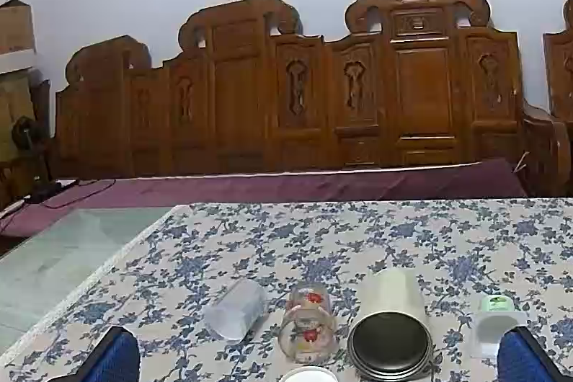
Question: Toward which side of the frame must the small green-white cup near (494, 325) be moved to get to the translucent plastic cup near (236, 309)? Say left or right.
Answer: left

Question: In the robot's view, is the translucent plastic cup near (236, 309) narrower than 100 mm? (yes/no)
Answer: yes

